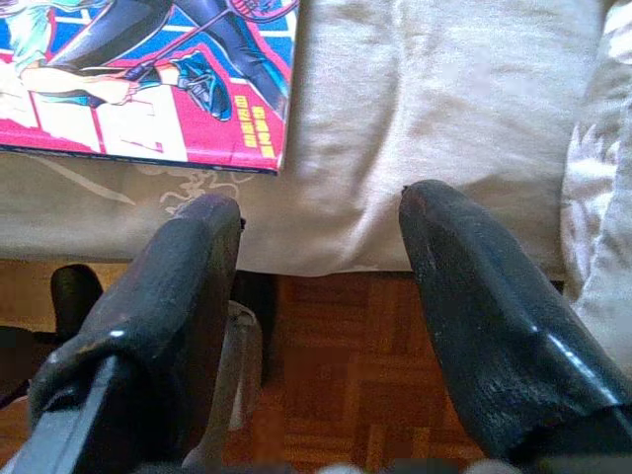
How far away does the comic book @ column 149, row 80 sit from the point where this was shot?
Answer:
220 mm
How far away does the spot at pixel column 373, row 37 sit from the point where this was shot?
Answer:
223 mm
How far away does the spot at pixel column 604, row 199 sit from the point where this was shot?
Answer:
189 mm
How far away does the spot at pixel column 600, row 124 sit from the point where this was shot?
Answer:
188 mm
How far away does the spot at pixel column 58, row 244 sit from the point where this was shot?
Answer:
264 mm
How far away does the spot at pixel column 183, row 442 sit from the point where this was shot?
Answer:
64 mm
